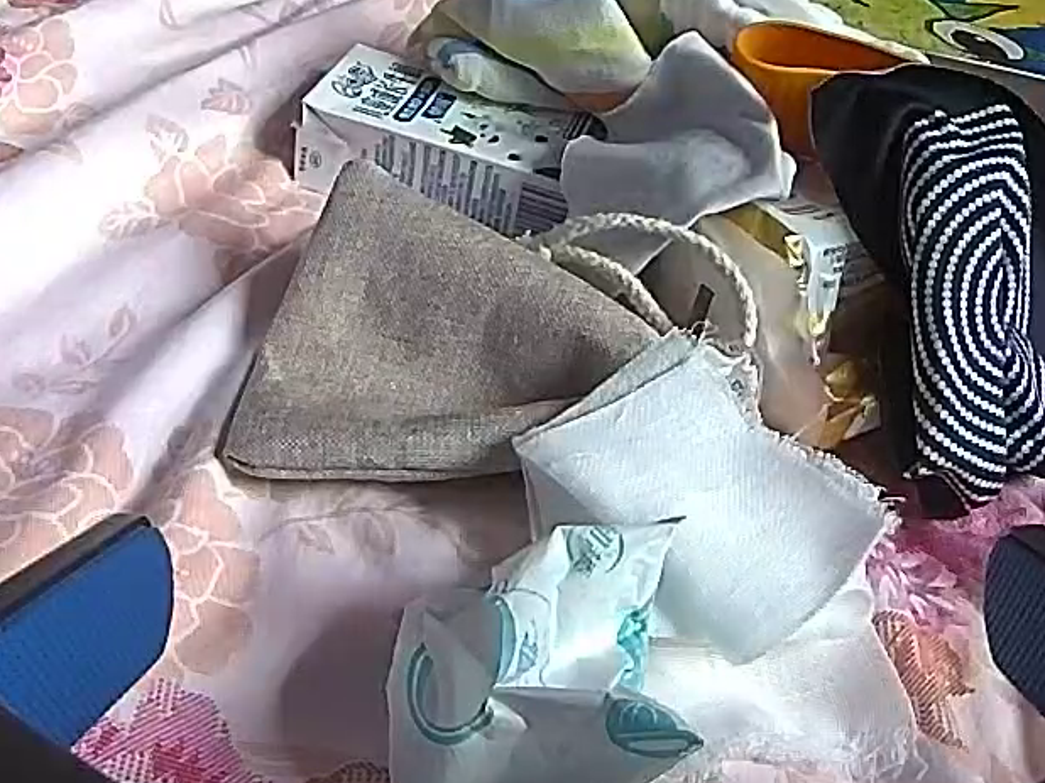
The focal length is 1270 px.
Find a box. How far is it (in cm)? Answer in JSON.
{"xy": [492, 161], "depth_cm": 44.5}
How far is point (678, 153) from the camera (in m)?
0.406
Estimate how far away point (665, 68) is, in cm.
42.0
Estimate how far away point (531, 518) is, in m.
0.325
